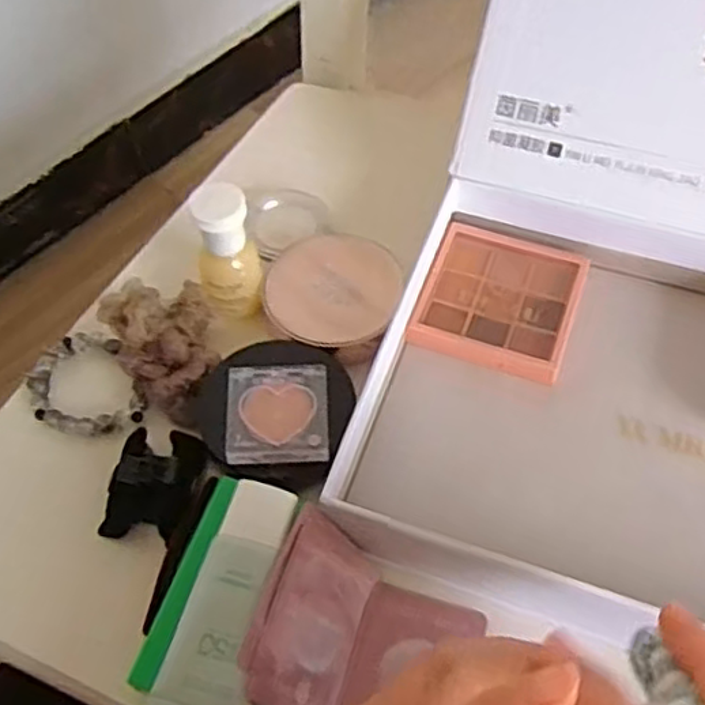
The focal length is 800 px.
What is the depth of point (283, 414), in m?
0.359
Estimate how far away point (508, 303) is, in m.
0.410
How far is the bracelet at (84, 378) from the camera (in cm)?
40.5
